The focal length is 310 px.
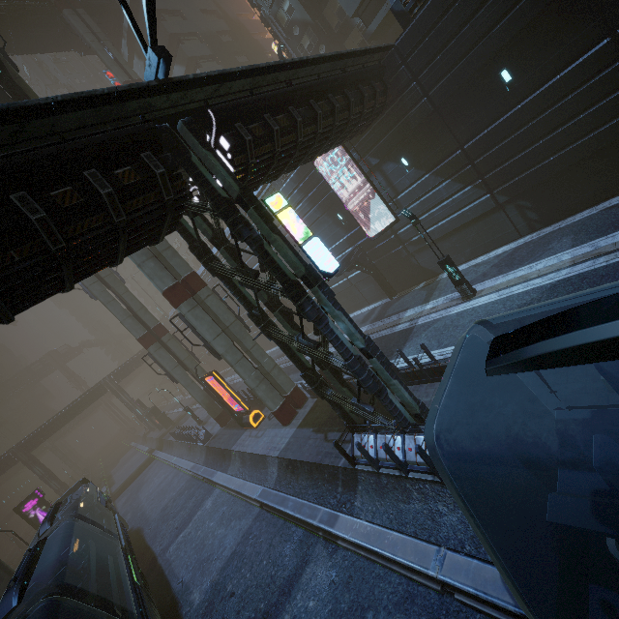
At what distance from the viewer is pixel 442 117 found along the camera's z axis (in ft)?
52.9

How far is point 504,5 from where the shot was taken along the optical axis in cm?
1245

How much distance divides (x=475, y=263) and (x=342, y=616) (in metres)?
17.6

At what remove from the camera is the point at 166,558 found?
17.4 m

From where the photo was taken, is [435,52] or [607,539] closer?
[607,539]

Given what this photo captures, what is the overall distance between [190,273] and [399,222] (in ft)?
44.4

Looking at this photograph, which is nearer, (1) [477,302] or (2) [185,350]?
(1) [477,302]

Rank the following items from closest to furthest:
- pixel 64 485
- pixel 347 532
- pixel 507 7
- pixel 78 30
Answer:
pixel 347 532
pixel 507 7
pixel 78 30
pixel 64 485

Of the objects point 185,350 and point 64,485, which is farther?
point 64,485

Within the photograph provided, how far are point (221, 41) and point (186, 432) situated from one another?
155 ft

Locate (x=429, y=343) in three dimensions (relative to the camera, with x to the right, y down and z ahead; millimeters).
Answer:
(5699, 1625, 14648)

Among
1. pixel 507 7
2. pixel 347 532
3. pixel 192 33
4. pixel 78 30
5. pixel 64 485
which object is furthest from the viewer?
pixel 64 485

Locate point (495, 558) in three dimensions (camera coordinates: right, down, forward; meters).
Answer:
(2.00, 2.67, 3.32)

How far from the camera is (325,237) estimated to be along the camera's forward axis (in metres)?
24.9

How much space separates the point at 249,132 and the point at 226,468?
20664mm

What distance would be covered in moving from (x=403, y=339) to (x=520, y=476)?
1314 centimetres

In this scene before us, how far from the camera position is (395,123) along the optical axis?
56.2 ft

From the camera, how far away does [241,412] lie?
2173 cm

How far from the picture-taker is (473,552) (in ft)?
24.5

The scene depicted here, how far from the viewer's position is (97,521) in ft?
65.1

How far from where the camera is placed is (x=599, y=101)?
12695 mm

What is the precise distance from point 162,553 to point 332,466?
45.2 ft

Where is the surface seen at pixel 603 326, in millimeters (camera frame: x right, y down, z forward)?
(2262, 130, 2385)
